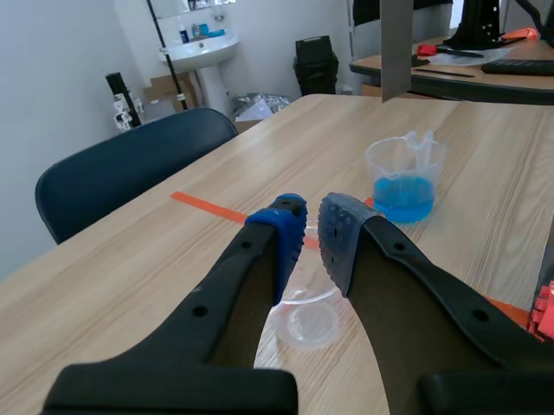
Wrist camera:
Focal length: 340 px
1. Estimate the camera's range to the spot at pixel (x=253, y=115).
244.1 centimetres
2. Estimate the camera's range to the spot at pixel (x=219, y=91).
250.4 centimetres
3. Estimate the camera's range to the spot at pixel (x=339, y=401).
27.4 centimetres
